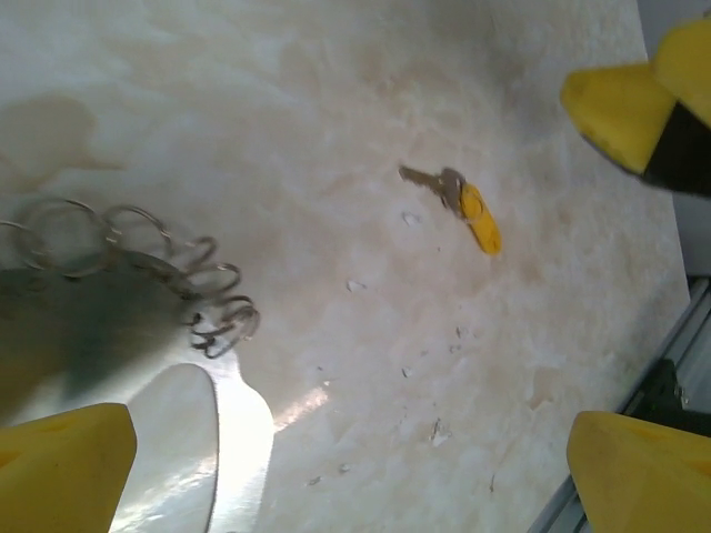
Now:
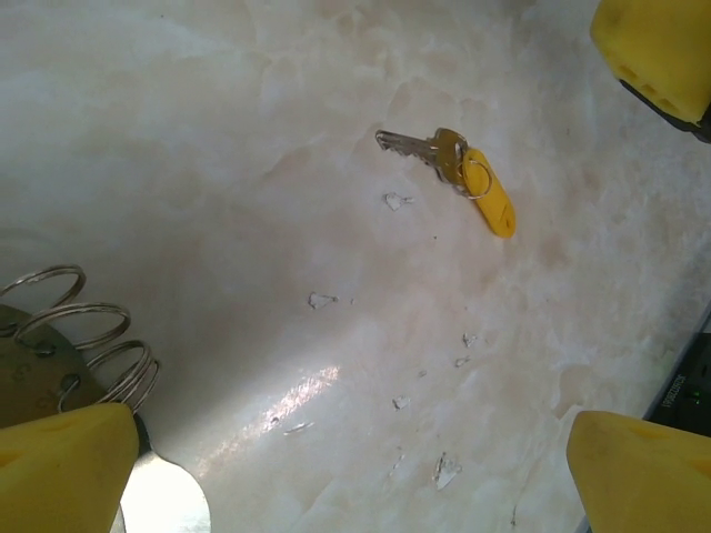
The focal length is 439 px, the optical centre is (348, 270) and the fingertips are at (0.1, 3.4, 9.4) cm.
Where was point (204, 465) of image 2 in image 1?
[272, 393]
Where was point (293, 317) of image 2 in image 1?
[336, 295]
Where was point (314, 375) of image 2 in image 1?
[348, 341]
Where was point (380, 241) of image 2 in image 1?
[398, 247]
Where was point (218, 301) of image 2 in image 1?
[287, 277]
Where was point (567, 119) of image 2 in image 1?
[545, 167]
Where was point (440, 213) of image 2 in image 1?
[443, 231]
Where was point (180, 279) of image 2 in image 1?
[267, 257]
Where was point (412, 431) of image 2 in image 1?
[415, 396]
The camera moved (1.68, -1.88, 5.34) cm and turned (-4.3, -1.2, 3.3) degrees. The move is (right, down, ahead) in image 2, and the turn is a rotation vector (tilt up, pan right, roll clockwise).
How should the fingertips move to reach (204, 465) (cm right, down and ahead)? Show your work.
In image 1: (272, 393)
Lens distortion: small
Without the rotation = (272, 393) rotated by (4.3, 1.2, -3.3) degrees = (289, 362)
Shift in y = 362 - 465 = -103 px
Pixels from centre = 362 - 270 = 92 px
Depth = (focal length * move down - pixels from centre * move ahead) / shift = (439 * (-1.88) - 92 * 5.34) / (-103) = (-825.32 - 491.28) / (-103) = -1316.6 / (-103) = 12.8 cm
Right of the camera = (x - centre x) * depth / focal length = (204 - 348) * 12.8 / 439 = -4.2 cm
Down from the camera = (y - centre y) * depth / focal length = (465 - 270) * 12.8 / 439 = 5.7 cm
From the fingertips = (right, down, depth) - fingertips = (-4.2, 5.7, 12.8) - (0.1, 3.4, 9.4) = (-4.3, 2.3, 3.4) cm
Would closing now pinch that exact spot? no
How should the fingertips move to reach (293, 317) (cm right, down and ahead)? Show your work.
In image 1: (336, 295)
Lens distortion: small
Without the rotation = (336, 295) rotated by (4.3, 1.2, -3.3) degrees = (346, 262)
Shift in y = 262 - 317 = -55 px
Pixels from centre = 262 - 270 = -8 px
Depth = (focal length * move down - pixels from centre * move ahead) / shift = (439 * (-1.88) - (-8) * 5.34) / (-55) = (-825.32 - (-42.72)) / (-55) = -782.6 / (-55) = 14.2 cm
Right of the camera = (x - centre x) * depth / focal length = (293 - 348) * 14.2 / 439 = -1.8 cm
Down from the camera = (y - centre y) * depth / focal length = (317 - 270) * 14.2 / 439 = 1.5 cm
From the fingertips = (right, down, depth) - fingertips = (-1.8, 1.5, 14.2) - (0.1, 3.4, 9.4) = (-1.9, -1.9, 4.8) cm
Would closing now pinch that exact spot? no
